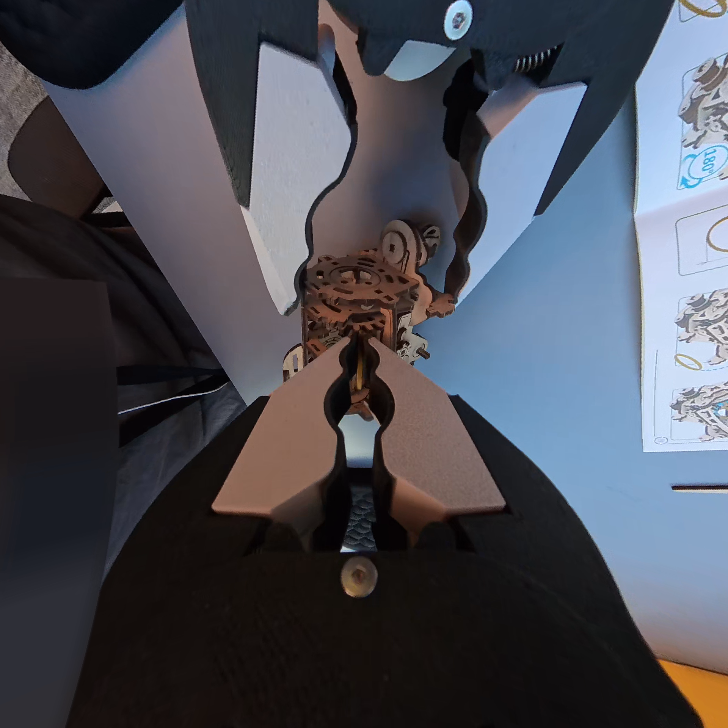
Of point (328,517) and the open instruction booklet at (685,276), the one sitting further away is point (328,517).
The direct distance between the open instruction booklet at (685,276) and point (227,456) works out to 8 in.
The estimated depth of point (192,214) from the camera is 9 in.
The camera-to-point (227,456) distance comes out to 3 in.
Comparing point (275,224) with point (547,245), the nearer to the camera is point (275,224).
